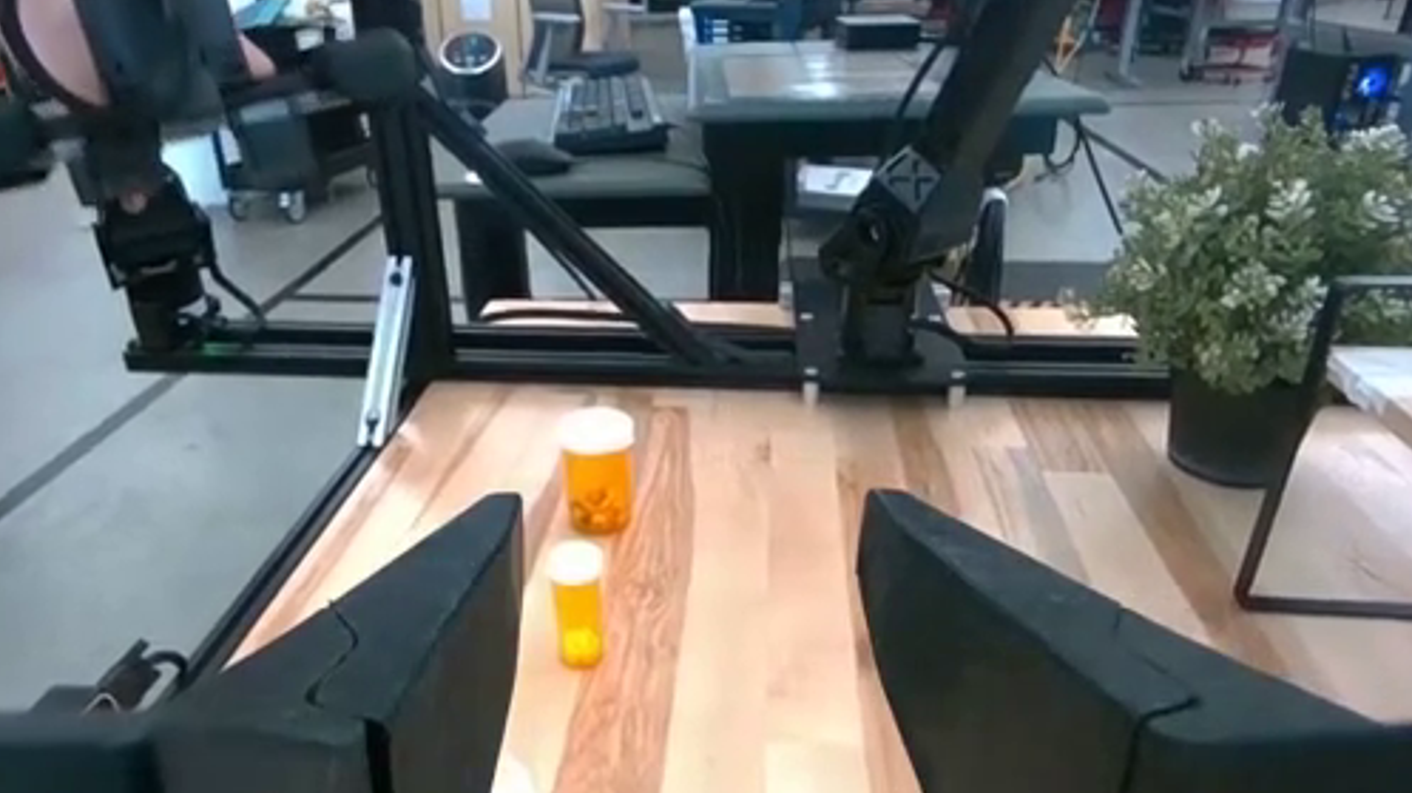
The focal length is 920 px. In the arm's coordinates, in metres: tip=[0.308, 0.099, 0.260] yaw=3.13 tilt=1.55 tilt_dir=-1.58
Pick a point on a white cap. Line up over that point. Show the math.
White cap: pixel (592, 427)
Going straight down, the gripper lands: below the image
Offset right in the image ≈ -0.034 m
Offset up in the image ≈ 0.403 m
Image right, in the arm's axes = (cos(yaw), sin(yaw)) = (cos(3.13), sin(3.13)) = (-1.000, 0.012)
Image up, in the arm's axes = (-sin(yaw), cos(yaw)) = (-0.012, -1.000)
Move = offset right × image right + offset up × image up = -0.034 × (-1.000, 0.012) + 0.403 × (-0.012, -1.000) = (0.029, -0.403) m
New position = tip + move = (0.308, 0.099) + (0.029, -0.403) = (0.337, -0.304) m
Length of the move = √(0.029² + (-0.403)²) = 0.404 m
Lined up already (within 0.02 m)? 0.404 ≥ 0.02, so no
